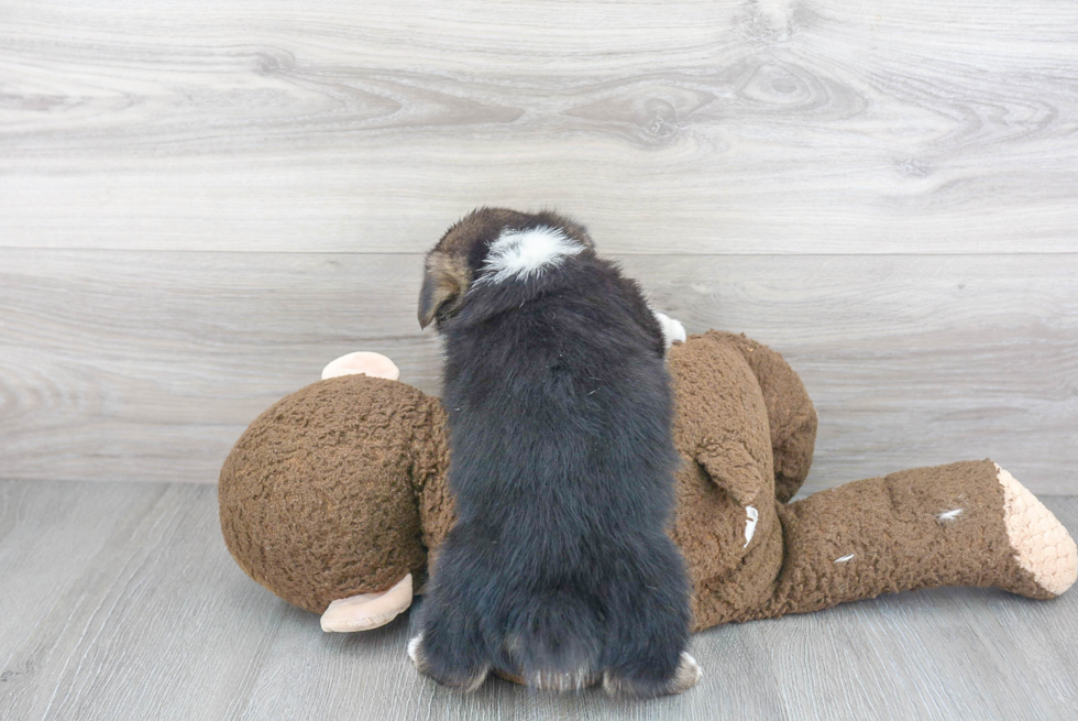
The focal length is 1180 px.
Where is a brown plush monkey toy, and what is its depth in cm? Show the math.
Location: (734, 495)
Edges: (226, 482), (1064, 528)
Apparent size = √((1064 − 226)² + (528 − 482)²) = 839 px
Real size ≈ 44.0 cm
Distance = focal length × real size ÷ apparent size = 1180 × 44.0 ÷ 839 = 61.9 cm
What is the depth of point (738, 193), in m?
0.696
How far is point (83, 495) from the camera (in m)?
0.782
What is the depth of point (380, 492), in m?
0.594
